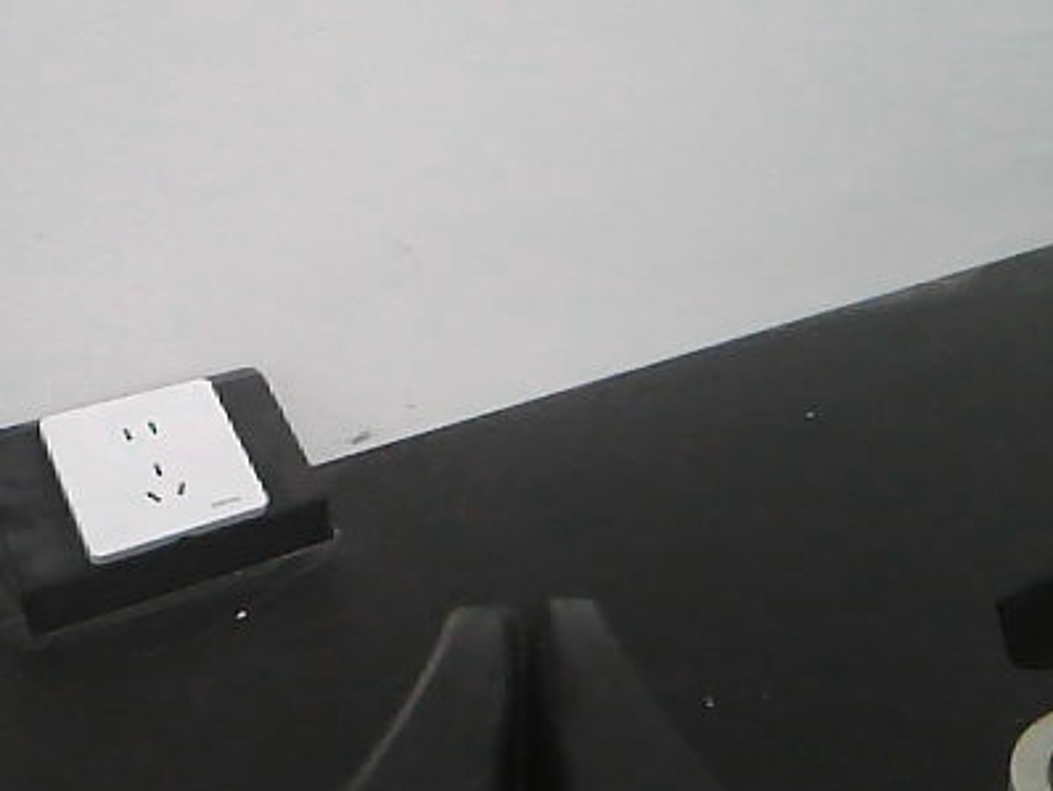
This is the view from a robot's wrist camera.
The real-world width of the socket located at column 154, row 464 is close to 0.085 m.
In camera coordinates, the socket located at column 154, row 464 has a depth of 0.628 m.
